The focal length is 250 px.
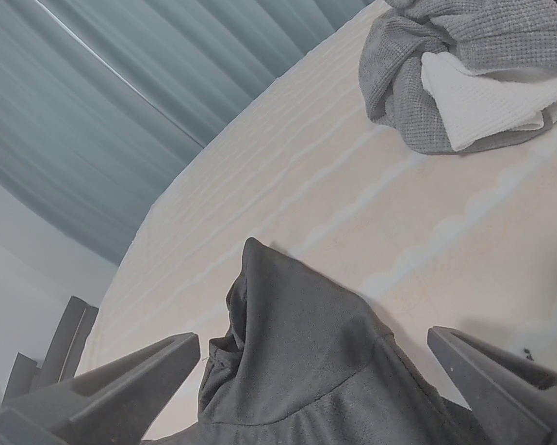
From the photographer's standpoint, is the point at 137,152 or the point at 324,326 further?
the point at 137,152

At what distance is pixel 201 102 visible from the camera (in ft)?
4.250

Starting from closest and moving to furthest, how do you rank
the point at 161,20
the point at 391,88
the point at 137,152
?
1. the point at 391,88
2. the point at 161,20
3. the point at 137,152

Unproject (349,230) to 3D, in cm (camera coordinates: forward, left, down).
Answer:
(19.8, -5.7, 0.6)

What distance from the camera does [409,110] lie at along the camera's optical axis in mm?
177

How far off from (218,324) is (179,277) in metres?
0.189

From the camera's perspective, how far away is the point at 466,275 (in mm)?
113

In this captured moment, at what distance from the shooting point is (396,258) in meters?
0.152

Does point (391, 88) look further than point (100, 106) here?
No

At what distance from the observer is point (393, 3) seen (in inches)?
6.79

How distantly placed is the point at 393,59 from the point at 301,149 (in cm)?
18.3

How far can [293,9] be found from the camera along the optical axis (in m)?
0.989

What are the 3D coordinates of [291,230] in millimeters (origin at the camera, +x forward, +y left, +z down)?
(257, -13, 9)

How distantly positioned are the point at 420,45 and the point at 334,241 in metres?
0.189

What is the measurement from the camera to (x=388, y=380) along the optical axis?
0.103 meters

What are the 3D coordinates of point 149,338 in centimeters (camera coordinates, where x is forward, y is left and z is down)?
(37.6, 21.4, 19.0)

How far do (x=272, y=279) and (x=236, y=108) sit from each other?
1.322m

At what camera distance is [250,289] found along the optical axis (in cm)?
21.0

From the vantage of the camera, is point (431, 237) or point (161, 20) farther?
point (161, 20)

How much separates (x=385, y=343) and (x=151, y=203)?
1.940m

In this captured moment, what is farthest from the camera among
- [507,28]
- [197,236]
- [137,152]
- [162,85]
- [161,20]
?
[137,152]

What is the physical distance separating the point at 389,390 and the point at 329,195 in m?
0.179

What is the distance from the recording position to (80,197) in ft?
5.671
